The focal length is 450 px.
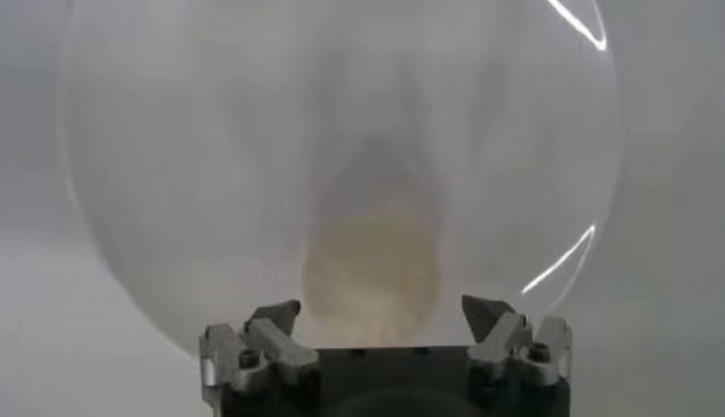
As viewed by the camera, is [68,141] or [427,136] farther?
[427,136]

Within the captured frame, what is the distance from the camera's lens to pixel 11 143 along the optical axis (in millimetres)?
236

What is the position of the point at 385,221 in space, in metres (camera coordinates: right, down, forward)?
(0.014, 0.008, 0.274)

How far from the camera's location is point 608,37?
0.980 feet

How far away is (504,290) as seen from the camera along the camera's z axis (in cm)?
29.0

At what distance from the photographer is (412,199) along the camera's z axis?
27.8cm

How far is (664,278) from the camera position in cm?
32.1

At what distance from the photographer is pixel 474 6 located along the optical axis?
10.65 inches

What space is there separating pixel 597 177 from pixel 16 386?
14.24 inches

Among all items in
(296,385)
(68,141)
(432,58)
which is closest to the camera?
(296,385)

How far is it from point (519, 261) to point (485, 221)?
0.115ft

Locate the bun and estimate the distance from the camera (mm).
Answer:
[370, 270], 274 mm

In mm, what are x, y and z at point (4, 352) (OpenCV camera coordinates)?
(-193, 78, 240)

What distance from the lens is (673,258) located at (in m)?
0.322

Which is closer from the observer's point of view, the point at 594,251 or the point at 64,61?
the point at 64,61

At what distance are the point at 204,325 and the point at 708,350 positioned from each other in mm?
368

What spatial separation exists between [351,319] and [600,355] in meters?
0.187

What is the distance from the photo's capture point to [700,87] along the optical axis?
316 mm
